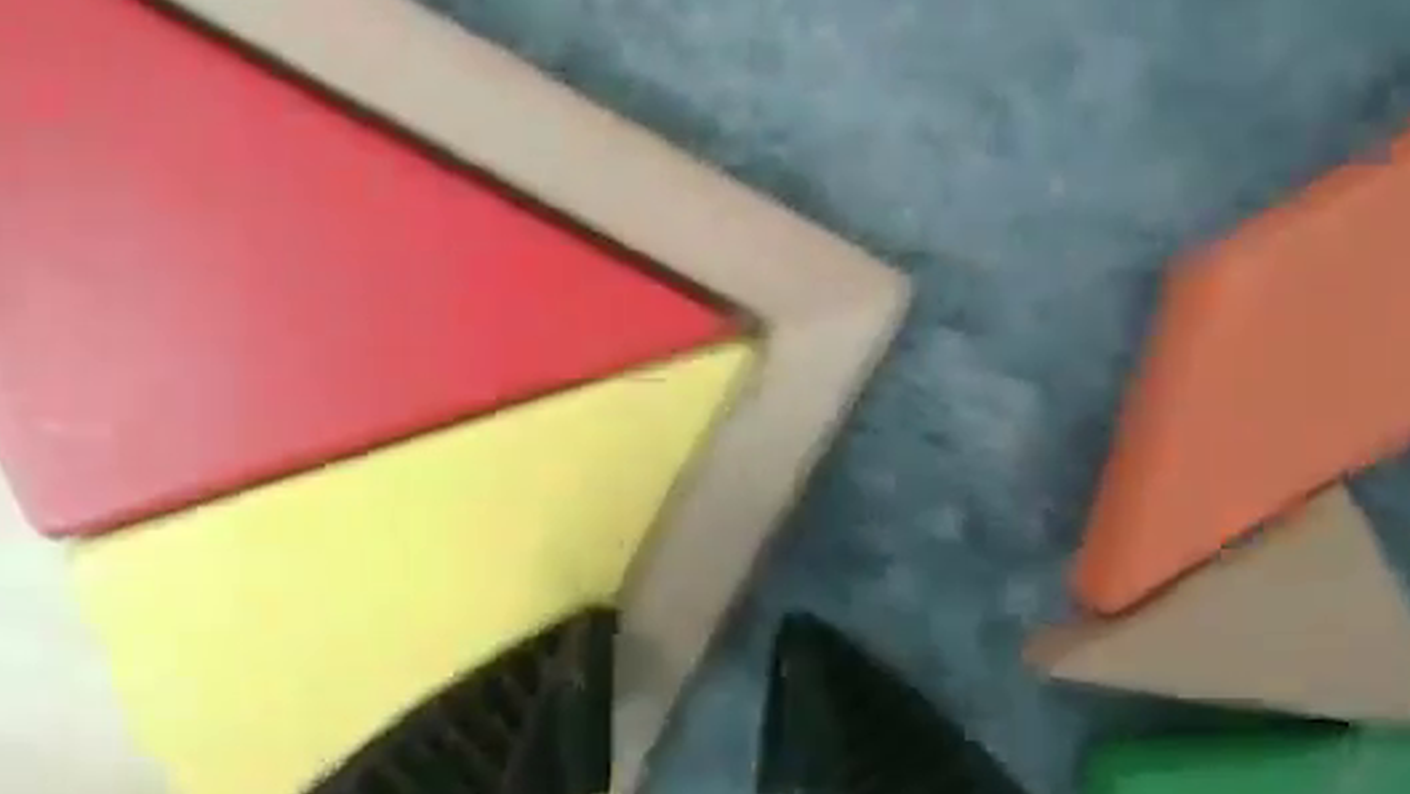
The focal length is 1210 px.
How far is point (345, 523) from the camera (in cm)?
11.6
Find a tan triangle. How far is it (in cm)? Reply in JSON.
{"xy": [1296, 622], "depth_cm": 11.9}
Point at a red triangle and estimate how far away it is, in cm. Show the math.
Location: (214, 283)
Opposite edges: (35, 524), (275, 78)
Span in the image = √((275 − 35)² + (524 − 78)²) = 506 px
Physical span ≈ 4.8 cm
Depth = focal length × physical span / span in the image = 1210 × 4.8 / 506 = 11.5 cm
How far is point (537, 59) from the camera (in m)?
0.112
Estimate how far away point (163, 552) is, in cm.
11.7
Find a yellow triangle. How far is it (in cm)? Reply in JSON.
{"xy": [273, 622], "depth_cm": 12.0}
